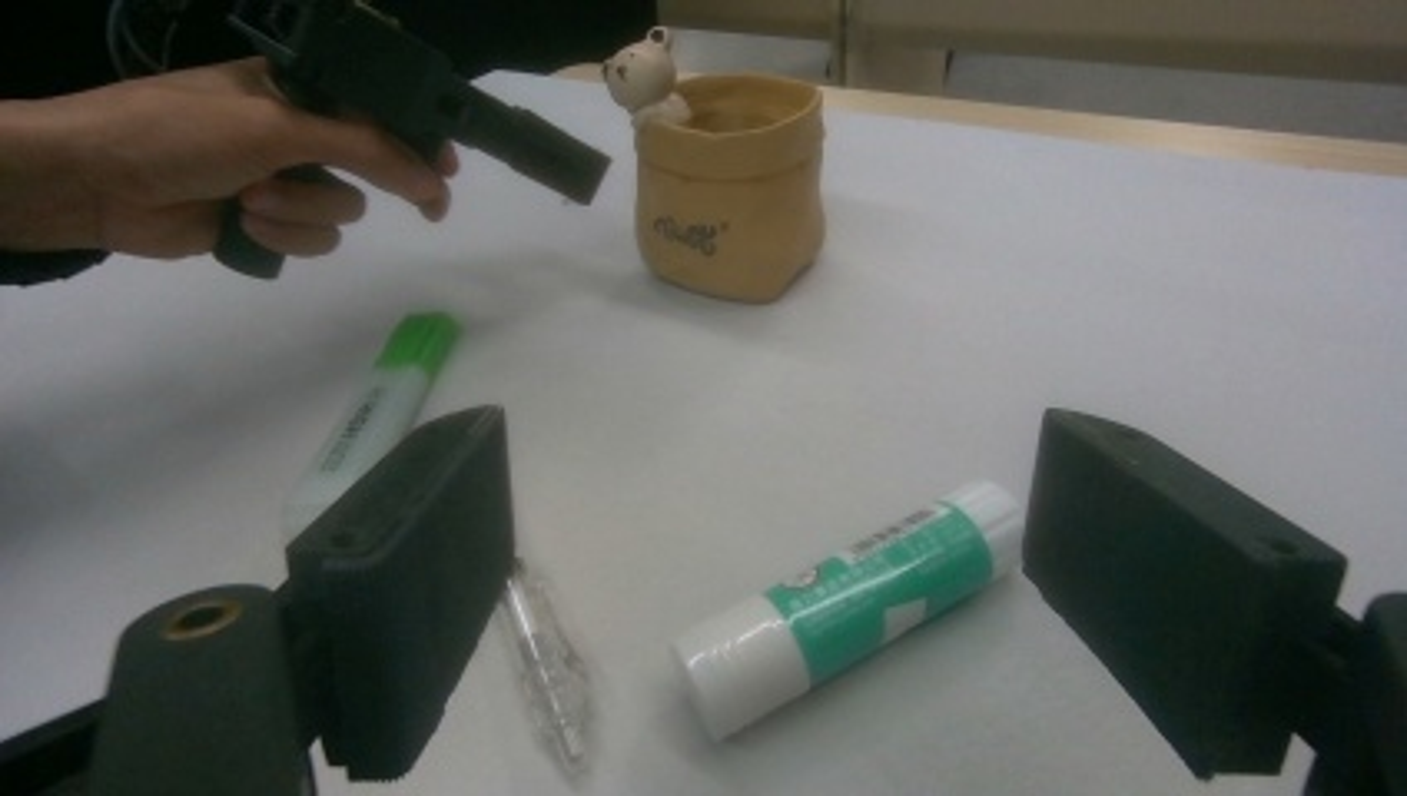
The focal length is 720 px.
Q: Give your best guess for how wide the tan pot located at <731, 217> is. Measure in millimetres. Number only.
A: 76
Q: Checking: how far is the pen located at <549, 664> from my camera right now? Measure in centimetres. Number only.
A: 18.7
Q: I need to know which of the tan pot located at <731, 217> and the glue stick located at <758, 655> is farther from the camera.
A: tan pot
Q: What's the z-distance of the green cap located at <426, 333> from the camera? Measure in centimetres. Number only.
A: 30.5
